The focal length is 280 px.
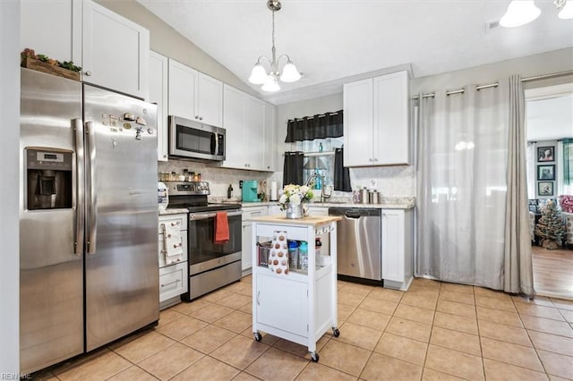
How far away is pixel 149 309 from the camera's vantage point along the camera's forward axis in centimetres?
230

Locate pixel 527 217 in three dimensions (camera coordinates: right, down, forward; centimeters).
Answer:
(262, 30, 301)

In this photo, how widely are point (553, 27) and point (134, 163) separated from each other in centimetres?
410

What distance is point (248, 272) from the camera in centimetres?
382

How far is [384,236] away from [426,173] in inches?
41.0

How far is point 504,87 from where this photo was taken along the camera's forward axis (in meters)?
3.15

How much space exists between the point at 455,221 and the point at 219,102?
3380 mm

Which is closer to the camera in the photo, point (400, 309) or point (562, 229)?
point (400, 309)

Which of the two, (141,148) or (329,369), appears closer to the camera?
(329,369)

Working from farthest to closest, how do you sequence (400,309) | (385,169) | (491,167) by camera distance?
1. (385,169)
2. (491,167)
3. (400,309)

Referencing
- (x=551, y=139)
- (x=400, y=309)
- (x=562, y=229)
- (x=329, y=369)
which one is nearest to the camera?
(x=329, y=369)

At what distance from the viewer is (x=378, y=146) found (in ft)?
12.0

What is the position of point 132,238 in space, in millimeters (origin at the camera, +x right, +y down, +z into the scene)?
(-1201, 372, 2158)

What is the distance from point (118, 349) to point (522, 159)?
4.23 meters

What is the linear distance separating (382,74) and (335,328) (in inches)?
121

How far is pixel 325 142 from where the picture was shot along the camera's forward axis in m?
4.43

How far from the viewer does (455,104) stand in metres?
3.42

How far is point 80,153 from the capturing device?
6.09 ft

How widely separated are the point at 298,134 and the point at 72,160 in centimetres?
324

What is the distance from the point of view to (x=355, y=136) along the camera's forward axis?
3.81 m

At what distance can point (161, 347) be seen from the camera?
210cm

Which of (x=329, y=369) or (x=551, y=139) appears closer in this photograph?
(x=329, y=369)

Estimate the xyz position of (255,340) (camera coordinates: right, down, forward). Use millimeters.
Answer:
(-242, 1175, 2176)
